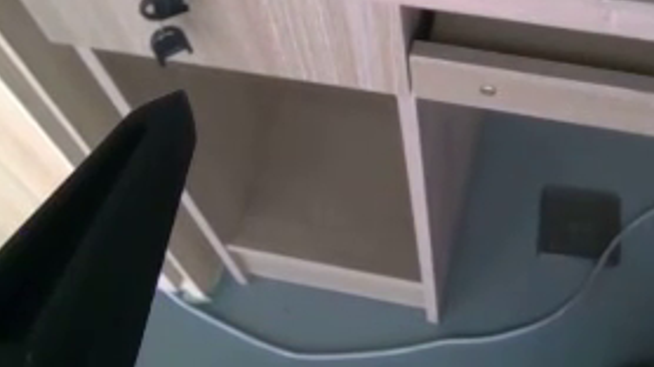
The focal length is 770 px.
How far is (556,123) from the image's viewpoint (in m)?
1.19

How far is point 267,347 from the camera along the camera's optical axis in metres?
1.10

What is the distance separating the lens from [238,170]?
1024 millimetres

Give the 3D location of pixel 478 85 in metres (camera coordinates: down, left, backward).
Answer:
(-0.070, -0.111, -0.540)

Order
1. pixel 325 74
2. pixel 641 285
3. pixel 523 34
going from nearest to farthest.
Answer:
pixel 523 34, pixel 325 74, pixel 641 285

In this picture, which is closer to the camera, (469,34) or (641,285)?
(469,34)

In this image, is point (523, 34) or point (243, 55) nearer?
point (523, 34)

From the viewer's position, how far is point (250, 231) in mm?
1047

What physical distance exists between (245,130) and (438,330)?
384 millimetres

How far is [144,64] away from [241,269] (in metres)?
0.43

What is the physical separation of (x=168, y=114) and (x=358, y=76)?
0.45m

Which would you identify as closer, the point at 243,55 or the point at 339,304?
the point at 243,55

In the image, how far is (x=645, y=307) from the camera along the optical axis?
1.04 metres

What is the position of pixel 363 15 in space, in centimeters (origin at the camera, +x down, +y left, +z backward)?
(-11.1, -2.5, -50.1)

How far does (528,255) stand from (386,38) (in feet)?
2.19

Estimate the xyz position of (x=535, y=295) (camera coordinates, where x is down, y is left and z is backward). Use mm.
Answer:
(159, -299, -1071)

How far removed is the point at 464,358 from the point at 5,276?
1008mm

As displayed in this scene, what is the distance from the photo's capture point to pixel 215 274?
1129 mm

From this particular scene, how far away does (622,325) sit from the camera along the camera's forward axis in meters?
1.03

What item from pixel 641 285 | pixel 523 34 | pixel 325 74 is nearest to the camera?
pixel 523 34

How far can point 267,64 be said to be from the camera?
1.919 ft

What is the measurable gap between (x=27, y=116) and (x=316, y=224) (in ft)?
1.41

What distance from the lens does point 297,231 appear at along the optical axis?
3.403 feet
